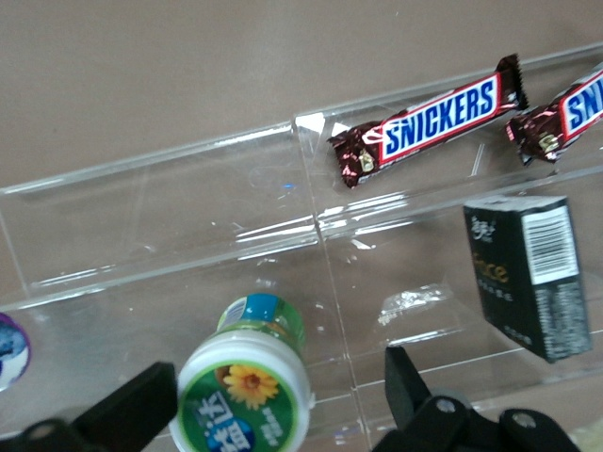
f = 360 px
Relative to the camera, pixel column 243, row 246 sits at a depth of 301 mm.
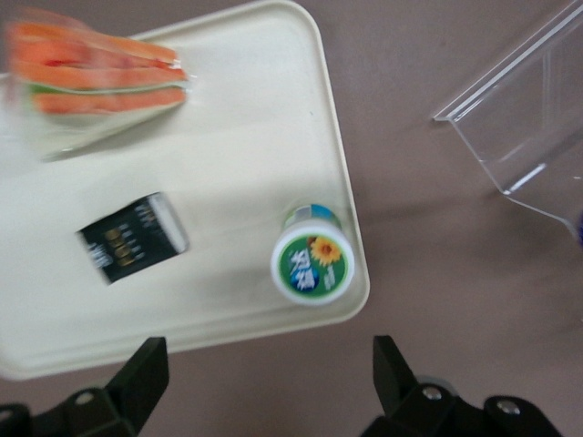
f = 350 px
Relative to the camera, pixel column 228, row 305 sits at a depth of 328 mm.
